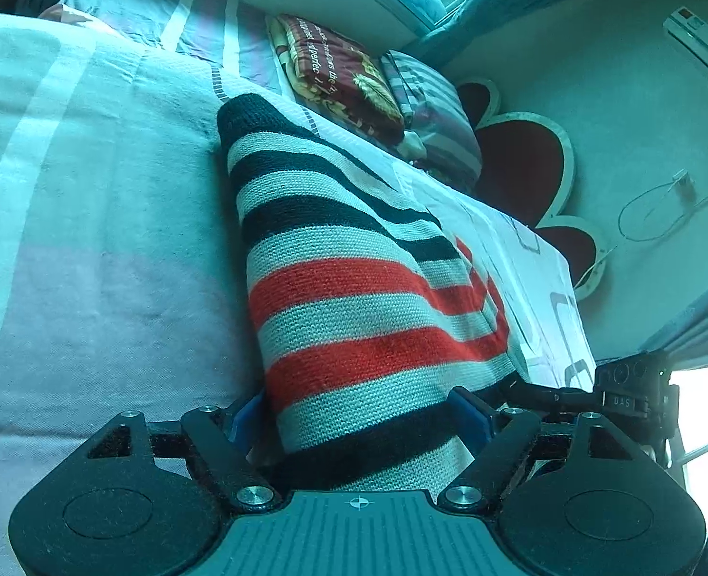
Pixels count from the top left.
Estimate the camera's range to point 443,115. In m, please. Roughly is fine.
About 1.4 metres.
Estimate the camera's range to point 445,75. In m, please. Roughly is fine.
About 1.8 metres.
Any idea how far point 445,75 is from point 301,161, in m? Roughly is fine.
About 2.1 metres.
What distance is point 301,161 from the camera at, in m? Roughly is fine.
About 0.2 metres.
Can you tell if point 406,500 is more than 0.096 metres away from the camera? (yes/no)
No.
